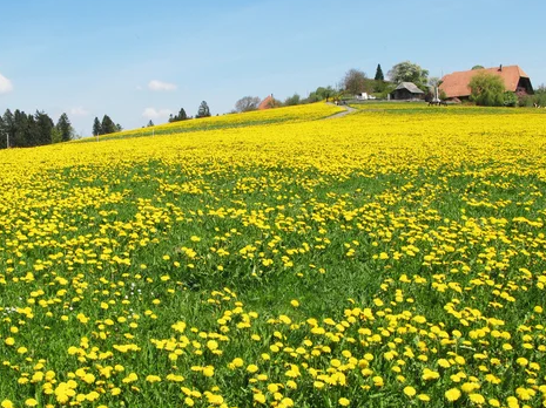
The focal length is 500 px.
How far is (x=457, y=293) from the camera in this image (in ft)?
18.5

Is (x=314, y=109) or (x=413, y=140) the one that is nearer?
(x=413, y=140)

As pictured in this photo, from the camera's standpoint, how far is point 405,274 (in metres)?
6.07

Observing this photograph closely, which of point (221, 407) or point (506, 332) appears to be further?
point (506, 332)

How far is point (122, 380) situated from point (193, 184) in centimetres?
862

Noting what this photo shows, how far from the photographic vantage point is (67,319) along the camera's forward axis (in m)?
4.63

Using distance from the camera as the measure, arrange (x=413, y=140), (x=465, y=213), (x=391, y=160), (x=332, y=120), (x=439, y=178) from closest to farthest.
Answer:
(x=465, y=213), (x=439, y=178), (x=391, y=160), (x=413, y=140), (x=332, y=120)

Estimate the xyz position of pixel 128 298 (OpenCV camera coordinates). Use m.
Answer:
(-1.61, 1.06, 5.48)

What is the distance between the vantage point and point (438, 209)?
950 centimetres

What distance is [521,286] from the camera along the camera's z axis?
5.78 metres

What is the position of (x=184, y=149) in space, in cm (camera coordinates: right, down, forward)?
(-409, -253, 2294)

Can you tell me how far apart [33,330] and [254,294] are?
2.31 metres

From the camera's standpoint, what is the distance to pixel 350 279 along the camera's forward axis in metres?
6.03

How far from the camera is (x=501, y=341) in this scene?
15.2ft

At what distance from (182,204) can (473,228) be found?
5.27 m

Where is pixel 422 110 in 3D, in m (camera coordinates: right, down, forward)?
(14.96, -9.38, 50.83)

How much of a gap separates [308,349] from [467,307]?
180 cm

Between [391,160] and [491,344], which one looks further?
[391,160]

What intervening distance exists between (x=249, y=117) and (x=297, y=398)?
5294 cm

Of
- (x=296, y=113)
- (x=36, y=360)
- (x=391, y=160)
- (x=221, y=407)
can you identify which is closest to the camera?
(x=221, y=407)

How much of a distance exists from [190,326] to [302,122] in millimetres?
41245

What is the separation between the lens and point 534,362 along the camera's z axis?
166 inches

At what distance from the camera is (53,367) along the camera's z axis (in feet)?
13.0
